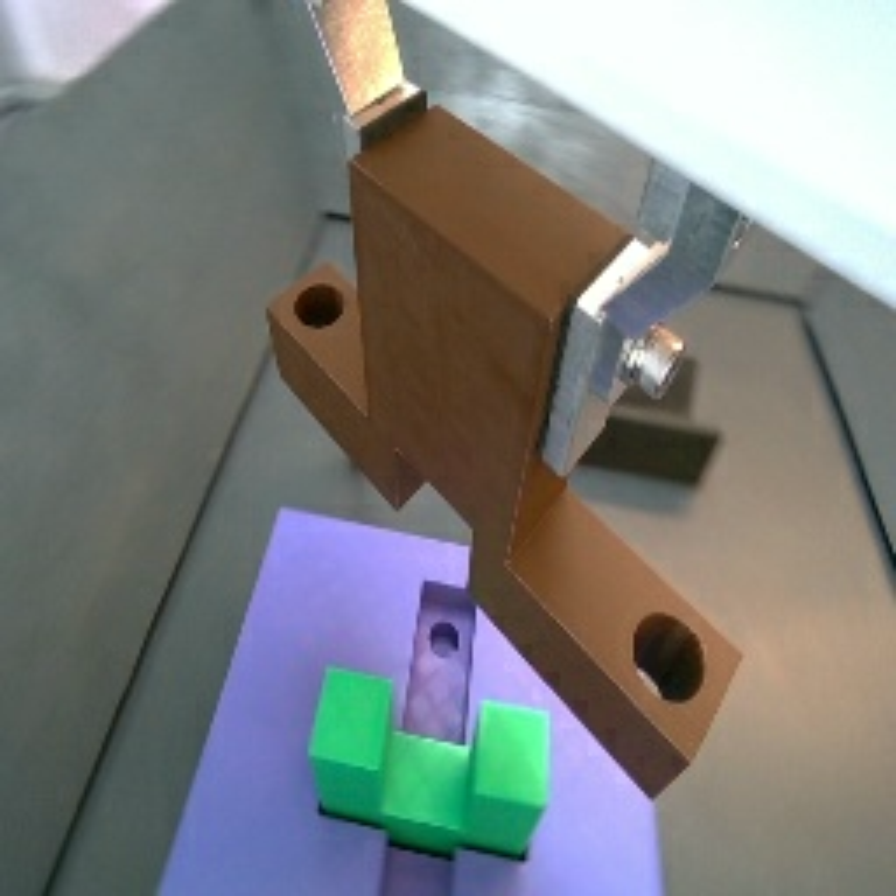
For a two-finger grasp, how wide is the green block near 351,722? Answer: ~3.1 cm
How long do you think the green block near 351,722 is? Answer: ~6.2 cm
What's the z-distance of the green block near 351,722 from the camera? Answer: ~23.5 cm
